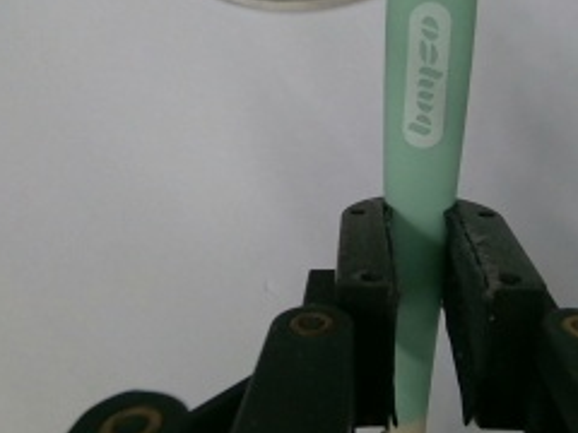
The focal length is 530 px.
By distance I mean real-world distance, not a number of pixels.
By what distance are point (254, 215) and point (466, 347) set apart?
0.369ft

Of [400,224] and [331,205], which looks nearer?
[400,224]

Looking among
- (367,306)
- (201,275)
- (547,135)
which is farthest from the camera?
(201,275)

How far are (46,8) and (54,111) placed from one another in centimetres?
4.1

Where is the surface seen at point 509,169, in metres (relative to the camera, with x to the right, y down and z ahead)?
(0.072, -0.015, 0.163)

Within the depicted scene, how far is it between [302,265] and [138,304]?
0.057 m

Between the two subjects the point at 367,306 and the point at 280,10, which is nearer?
the point at 367,306

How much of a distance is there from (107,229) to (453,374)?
0.415 ft

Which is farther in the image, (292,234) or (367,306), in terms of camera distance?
(292,234)

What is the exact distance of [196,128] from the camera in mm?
189

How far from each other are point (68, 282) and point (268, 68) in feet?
0.332

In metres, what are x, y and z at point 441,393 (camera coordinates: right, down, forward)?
(0.048, 0.056, 0.161)

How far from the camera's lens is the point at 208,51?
0.192m

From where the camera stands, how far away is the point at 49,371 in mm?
190

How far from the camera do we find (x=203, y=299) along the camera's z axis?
0.181m

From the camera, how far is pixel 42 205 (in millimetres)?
199

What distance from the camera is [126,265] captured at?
0.189 meters

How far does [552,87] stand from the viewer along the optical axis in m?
0.163

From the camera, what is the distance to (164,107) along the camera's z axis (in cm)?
19.3

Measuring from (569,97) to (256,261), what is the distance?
11.8 cm

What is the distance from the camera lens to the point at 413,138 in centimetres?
8.4

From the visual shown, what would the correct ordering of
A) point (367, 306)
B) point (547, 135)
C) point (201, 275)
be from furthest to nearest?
point (201, 275)
point (547, 135)
point (367, 306)

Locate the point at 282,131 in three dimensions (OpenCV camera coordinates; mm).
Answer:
(-2, -30, 182)
